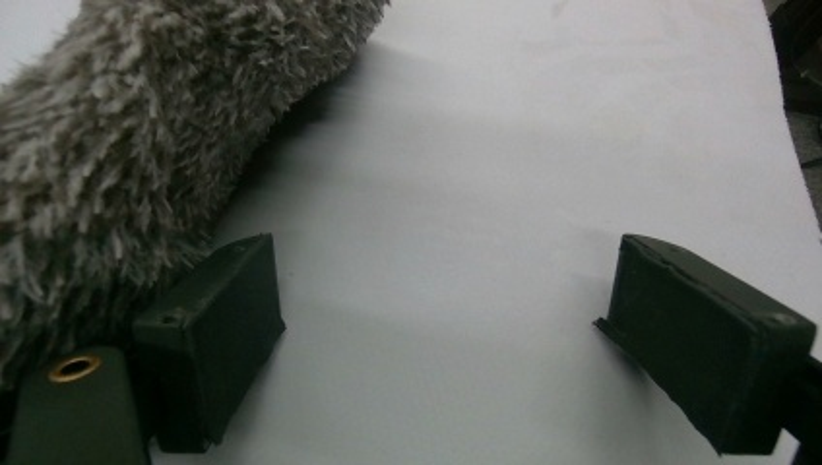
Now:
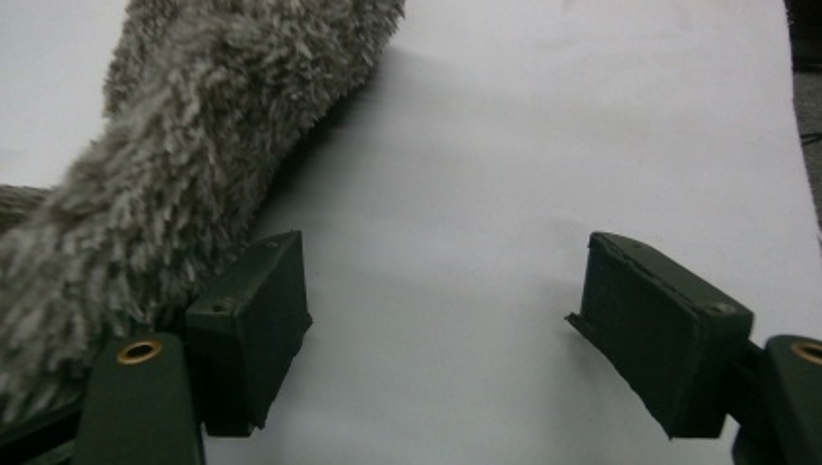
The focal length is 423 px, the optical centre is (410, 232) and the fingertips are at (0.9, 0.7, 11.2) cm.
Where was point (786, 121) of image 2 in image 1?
[779, 127]
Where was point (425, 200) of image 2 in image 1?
[412, 198]
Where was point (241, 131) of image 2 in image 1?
[196, 92]
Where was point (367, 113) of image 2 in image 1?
[347, 108]
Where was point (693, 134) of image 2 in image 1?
[688, 137]
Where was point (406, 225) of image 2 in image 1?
[391, 225]
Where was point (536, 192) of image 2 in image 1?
[530, 191]
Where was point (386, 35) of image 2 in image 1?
[371, 22]
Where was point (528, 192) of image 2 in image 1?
[522, 191]
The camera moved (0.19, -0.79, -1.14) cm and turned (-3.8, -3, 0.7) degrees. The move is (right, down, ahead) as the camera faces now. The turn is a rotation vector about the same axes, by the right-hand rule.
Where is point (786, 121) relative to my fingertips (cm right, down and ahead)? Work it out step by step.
Same point in image 1: (779, 127)
Lens distortion: small
With the camera's turn undone = (779, 127) rotated by (3.8, 3, -0.7) degrees = (826, 86)
Shift in x = 826 - 786 = 40 px
Pixels from centre = 826 - 410 = 416 px
Depth = (focal length × move right - pixels from centre × move ahead) / shift = (423 × 0.19 - 416 × (-1.14)) / 40 = (80.37 - (-474.24)) / 40 = 554.61 / 40 = 13.9 cm
Right of the camera ≈ 12.5 cm
Down from the camera ≈ -3.7 cm
Offset = (right, down, depth) - fingertips = (12.5, -3.7, 13.9) - (0.9, 0.7, 11.2) = (11.6, -4.4, 2.7) cm
Between the fingers? no
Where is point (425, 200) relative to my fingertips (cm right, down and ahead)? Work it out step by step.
Same point in image 1: (412, 198)
Lens distortion: small
With the camera's turn undone = (412, 198) rotated by (3.8, 3, -0.7) degrees = (434, 169)
Shift in y = 169 - 200 = -31 px
Pixels from centre = 169 - 232 = -63 px
Depth = (focal length × move down - pixels from centre × move ahead) / shift = (423 × (-0.79) - (-63) × (-1.14)) / (-31) = (-334.17 - 71.82) / (-31) = -405.99 / (-31) = 13.1 cm
Right of the camera = (x - centre x) × depth / focal length = (425 - 410) × 13.1 / 423 = 0.5 cm
Down from the camera = (y - centre y) × depth / focal length = (200 - 232) × 13.1 / 423 = -1.0 cm
Offset = (right, down, depth) - fingertips = (0.5, -1.0, 13.1) - (0.9, 0.7, 11.2) = (-0.4, -1.7, 1.9) cm
Between the fingers? no
